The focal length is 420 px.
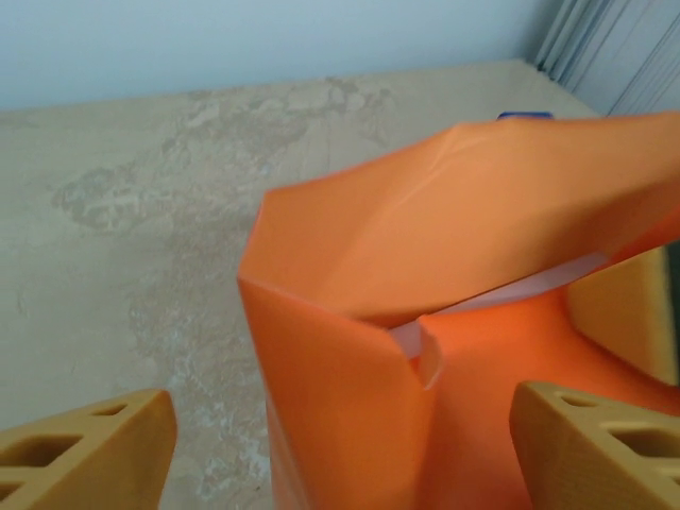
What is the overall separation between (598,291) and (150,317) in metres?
0.260

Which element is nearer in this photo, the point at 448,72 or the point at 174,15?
the point at 174,15

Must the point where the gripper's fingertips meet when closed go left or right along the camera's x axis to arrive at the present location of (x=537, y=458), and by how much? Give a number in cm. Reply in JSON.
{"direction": "right", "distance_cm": 4.0}

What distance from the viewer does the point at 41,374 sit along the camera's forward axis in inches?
9.69

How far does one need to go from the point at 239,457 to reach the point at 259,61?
47.1cm

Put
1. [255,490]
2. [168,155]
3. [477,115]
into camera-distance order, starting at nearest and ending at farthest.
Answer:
1. [255,490]
2. [168,155]
3. [477,115]

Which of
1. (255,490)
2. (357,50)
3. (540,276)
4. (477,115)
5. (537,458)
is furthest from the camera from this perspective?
(357,50)

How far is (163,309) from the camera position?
285mm

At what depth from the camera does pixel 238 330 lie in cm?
28.3

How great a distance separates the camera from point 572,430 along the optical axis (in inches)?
2.77

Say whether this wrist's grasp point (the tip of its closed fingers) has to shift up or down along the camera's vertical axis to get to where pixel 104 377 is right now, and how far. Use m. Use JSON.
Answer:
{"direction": "down", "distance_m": 0.042}

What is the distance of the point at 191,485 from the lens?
0.722 ft

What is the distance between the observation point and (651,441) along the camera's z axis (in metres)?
0.071

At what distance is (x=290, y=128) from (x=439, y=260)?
1.184ft

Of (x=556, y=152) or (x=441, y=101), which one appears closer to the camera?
(x=556, y=152)

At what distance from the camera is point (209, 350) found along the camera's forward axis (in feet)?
0.890

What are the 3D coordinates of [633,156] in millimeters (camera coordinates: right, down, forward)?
(92, -29, 126)

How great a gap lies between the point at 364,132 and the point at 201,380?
12.48 inches

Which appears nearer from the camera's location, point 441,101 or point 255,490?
point 255,490

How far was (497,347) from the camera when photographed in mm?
123

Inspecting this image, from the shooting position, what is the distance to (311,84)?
0.514 meters

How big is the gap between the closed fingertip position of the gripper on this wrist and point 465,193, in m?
0.067

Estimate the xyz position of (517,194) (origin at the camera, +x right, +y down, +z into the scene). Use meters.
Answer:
(0.054, -0.017, 0.123)

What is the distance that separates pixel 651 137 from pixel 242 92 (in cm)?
43.5

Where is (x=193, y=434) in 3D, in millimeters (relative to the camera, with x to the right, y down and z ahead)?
(-82, 105, 237)

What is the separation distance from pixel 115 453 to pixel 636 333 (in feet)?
0.416

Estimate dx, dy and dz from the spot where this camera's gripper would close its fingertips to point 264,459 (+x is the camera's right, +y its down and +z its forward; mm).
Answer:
(-41, 83, 140)
